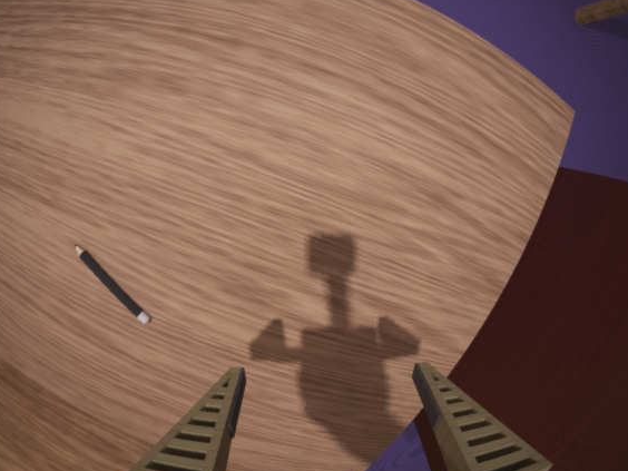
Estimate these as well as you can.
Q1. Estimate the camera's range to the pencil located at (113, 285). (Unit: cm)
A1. It's 22.2cm away.

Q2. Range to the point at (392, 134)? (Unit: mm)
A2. I'd estimate 201mm.

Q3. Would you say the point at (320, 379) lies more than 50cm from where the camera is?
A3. No.

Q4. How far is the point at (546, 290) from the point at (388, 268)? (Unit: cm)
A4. ~31.7cm

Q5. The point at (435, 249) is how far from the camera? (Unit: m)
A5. Around 0.227m.

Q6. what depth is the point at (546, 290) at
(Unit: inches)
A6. The depth is 14.2in.

